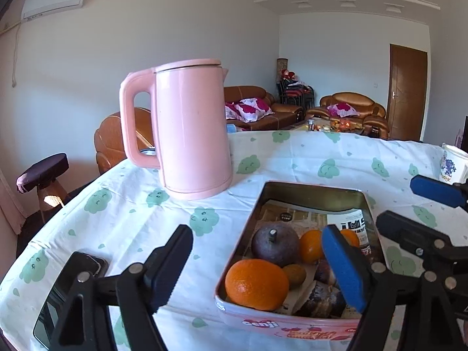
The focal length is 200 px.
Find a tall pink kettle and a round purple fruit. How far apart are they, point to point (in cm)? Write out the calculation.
Tall pink kettle: pixel (193, 134), depth: about 29.8 cm
Round purple fruit: pixel (275, 245), depth: about 18.2 cm
Offset across the image: about 17.5 cm
Depth offset = 29.8 - 18.2 = 11.6 cm
Straight-line distance = sqrt(offset across the image^2 + depth offset^2) = sqrt(17.5^2 + 11.6^2) = 21.0 cm
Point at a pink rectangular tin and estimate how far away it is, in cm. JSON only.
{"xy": [288, 327], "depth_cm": 11.7}
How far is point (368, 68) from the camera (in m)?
3.26
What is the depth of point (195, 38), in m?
2.33
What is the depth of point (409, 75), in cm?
281.7
